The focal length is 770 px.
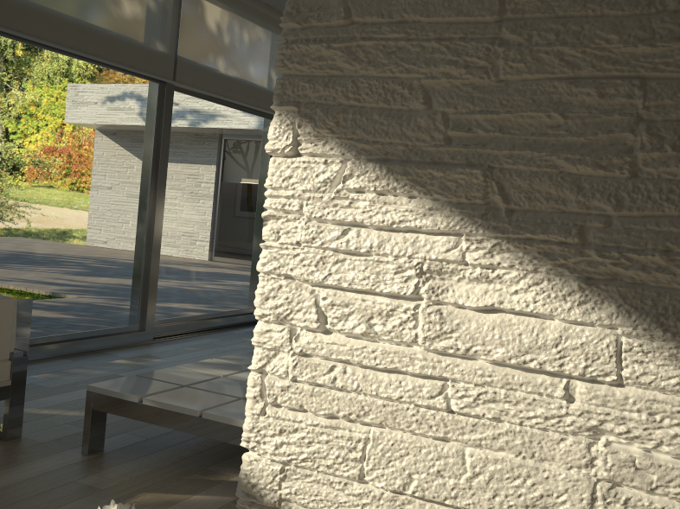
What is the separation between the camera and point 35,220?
5.04 m

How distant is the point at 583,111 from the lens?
95cm

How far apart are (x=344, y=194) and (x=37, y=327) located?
15.0 feet

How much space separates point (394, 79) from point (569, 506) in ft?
1.97

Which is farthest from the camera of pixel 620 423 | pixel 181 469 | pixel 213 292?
pixel 213 292

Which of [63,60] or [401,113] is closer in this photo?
[401,113]

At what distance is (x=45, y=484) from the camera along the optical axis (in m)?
3.00

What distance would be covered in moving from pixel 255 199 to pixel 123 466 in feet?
14.8

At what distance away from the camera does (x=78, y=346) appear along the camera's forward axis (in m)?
5.44

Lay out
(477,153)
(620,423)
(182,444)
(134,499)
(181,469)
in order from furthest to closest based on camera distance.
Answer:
(182,444) → (181,469) → (134,499) → (477,153) → (620,423)

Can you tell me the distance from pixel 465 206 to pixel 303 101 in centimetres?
29

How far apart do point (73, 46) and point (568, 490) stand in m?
4.90

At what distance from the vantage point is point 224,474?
330cm

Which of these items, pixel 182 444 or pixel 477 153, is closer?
pixel 477 153

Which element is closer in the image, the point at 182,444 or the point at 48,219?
the point at 182,444

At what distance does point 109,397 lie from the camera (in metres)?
3.32

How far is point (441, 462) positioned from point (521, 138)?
439mm

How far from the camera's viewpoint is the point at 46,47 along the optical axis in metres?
4.95

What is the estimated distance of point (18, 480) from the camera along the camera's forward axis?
302 centimetres

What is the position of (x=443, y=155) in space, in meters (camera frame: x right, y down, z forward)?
(0.14, -0.13, 1.03)

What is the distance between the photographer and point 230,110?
276 inches

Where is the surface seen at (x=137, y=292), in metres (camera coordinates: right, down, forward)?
(-1.58, 0.30, 6.01)

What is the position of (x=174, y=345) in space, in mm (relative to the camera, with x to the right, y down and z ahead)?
(-1326, 725, 6166)
